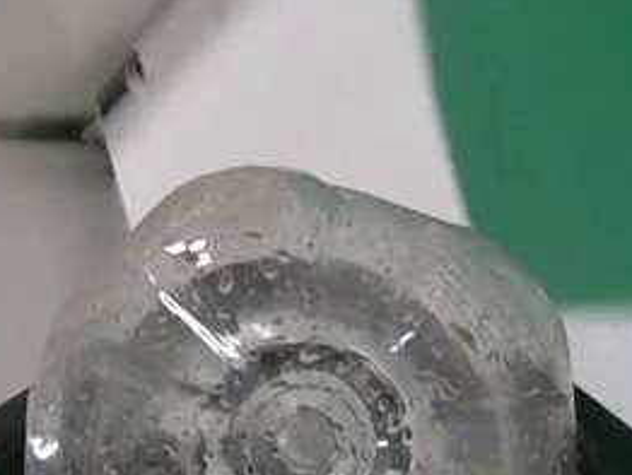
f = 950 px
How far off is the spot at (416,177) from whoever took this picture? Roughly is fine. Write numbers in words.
seventy-four centimetres
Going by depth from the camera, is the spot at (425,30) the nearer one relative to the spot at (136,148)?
yes
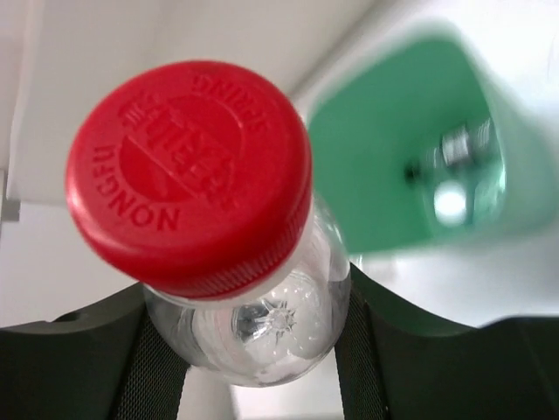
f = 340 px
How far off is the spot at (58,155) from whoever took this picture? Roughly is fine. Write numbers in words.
eighty centimetres
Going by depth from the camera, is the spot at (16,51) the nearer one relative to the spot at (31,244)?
yes
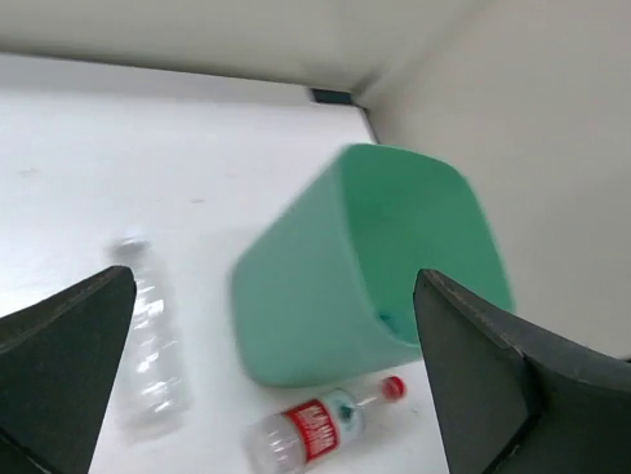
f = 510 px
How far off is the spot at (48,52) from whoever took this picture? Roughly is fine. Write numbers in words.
sixty-two centimetres
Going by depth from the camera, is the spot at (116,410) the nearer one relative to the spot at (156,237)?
yes
